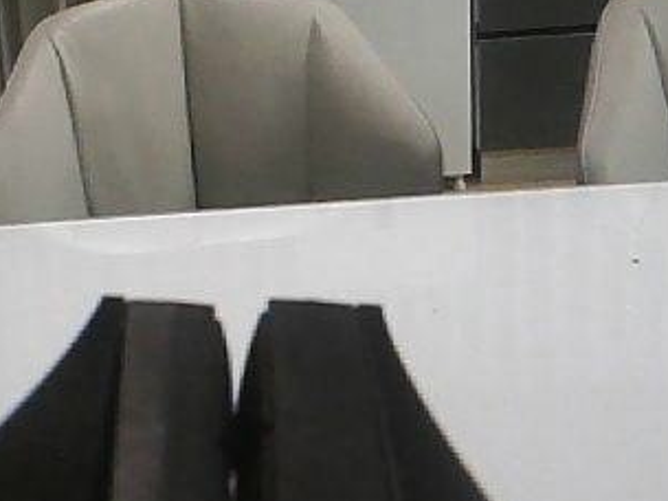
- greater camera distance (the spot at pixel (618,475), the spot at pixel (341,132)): the spot at pixel (341,132)
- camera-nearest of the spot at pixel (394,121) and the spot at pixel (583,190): the spot at pixel (583,190)
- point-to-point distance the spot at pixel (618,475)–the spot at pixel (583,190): 44.3 cm
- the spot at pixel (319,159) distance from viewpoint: 116.1 cm
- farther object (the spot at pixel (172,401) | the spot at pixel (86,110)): the spot at pixel (86,110)
